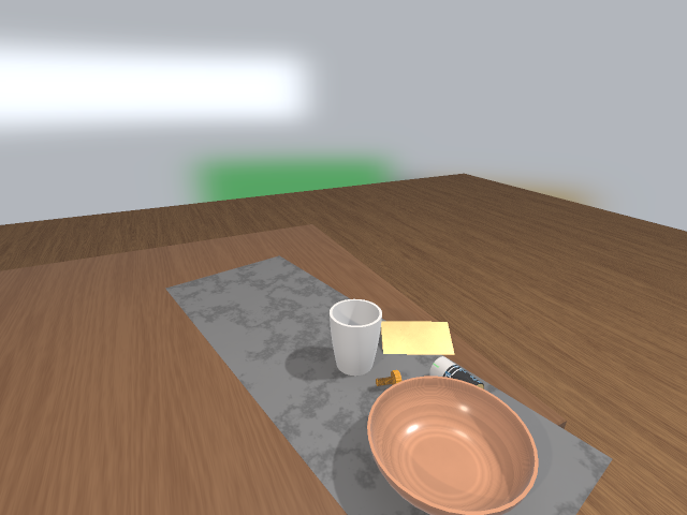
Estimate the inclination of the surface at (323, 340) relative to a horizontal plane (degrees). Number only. 0
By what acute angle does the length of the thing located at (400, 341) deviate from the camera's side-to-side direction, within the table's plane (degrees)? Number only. 0
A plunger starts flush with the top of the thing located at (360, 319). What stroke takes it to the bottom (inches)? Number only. 3.2
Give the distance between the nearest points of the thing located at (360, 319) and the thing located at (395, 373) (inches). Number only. 1.0
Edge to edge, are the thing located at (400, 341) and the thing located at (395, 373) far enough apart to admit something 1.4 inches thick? yes
